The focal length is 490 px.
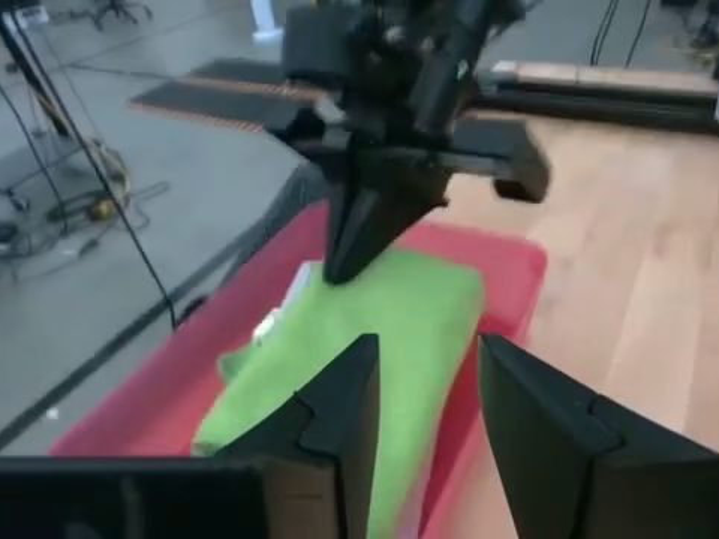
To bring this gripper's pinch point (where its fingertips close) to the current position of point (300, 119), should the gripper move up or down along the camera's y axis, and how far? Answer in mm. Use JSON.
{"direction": "up", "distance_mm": 112}

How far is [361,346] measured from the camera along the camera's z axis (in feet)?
0.320

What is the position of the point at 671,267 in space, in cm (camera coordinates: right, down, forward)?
(24.7, -0.2, 36.8)

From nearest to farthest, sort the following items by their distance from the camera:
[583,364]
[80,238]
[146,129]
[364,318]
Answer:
[364,318], [583,364], [80,238], [146,129]

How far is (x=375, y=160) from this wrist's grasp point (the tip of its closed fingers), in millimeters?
166

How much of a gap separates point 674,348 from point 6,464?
36.5cm

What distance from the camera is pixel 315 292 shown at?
28.4 centimetres

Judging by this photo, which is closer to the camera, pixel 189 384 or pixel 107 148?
pixel 189 384

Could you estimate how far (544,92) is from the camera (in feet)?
2.052

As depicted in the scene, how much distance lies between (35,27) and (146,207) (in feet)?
12.124

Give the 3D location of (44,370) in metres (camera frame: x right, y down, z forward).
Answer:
(-1.004, 0.323, 1.586)

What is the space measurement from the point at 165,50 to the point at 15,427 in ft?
11.760

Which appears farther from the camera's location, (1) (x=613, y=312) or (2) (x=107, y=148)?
(2) (x=107, y=148)

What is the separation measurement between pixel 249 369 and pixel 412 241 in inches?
6.01

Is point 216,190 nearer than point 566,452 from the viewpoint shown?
No

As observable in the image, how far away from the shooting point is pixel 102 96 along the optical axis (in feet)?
11.788

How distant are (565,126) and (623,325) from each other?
0.324m

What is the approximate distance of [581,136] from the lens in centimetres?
54.5

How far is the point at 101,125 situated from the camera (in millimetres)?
3175

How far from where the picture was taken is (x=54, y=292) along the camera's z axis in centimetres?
191.3

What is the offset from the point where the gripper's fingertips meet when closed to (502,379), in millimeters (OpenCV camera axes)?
(10, 0, -23)

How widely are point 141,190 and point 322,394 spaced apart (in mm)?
2619

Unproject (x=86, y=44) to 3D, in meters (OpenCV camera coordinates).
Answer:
(-2.506, -2.070, 4.570)

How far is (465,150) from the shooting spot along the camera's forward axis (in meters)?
0.227

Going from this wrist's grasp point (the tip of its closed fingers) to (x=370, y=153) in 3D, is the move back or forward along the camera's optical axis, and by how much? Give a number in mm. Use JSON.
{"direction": "forward", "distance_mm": 149}

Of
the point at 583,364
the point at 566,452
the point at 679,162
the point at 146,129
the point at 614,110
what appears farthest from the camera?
the point at 146,129

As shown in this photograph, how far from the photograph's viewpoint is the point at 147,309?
5.711 feet
